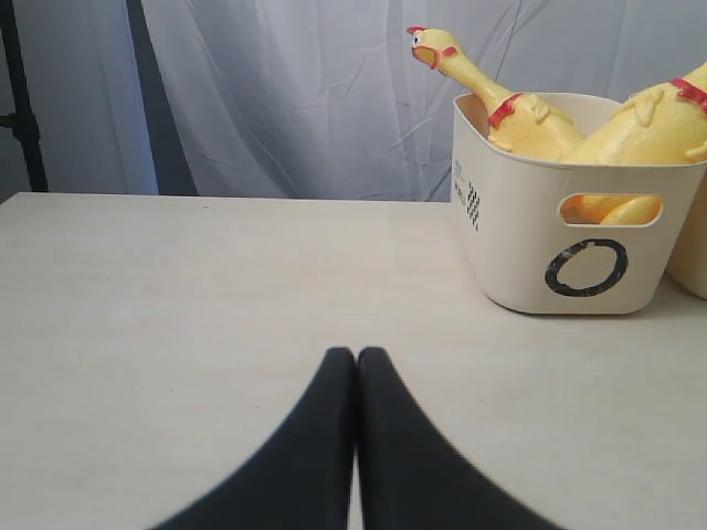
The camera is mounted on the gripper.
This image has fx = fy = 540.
<question>distance from camera to point column 577, row 331? Give it in centimeters.</question>
<answer>46.2 centimeters</answer>
<question>Please tell me the depth of point column 540, row 288 as seen from the camera. Give it in centimeters.</question>
<answer>46.2 centimeters</answer>
<question>Tell me how far into the scene point column 565, row 226 sits, measured from the camera. Give it in centimeters.</question>
<answer>42.7 centimeters</answer>
<question>Give the depth of point column 186, row 104 relative to the camera. Give it in centimeters.</question>
<answer>91.5 centimeters</answer>
<question>So how far away from us is point column 44, row 212 in this picture? Give it in centimeters.</question>
<answer>64.7 centimeters</answer>
